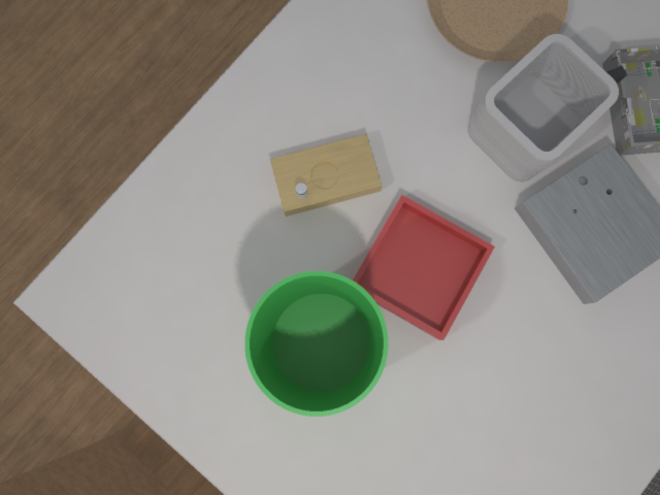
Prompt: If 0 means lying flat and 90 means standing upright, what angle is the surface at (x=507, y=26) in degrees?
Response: 0

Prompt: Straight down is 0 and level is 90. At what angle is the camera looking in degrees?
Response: 9

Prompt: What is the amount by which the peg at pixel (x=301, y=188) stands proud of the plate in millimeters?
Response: 18

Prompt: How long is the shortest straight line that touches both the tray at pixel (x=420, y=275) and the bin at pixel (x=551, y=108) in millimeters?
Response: 72

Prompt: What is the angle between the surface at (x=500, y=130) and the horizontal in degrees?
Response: 89

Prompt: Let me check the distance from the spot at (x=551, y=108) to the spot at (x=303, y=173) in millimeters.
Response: 251

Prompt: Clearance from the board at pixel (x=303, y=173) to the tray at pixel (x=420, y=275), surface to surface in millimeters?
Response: 20

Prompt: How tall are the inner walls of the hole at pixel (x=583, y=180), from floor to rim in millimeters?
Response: 5

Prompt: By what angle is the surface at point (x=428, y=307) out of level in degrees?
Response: 0

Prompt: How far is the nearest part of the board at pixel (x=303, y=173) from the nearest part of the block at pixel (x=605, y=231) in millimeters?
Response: 128

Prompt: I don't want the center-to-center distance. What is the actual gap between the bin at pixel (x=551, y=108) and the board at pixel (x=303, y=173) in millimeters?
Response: 98

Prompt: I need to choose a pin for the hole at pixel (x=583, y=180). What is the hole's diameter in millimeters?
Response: 8

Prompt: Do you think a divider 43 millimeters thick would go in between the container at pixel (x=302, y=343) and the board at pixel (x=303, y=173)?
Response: Yes

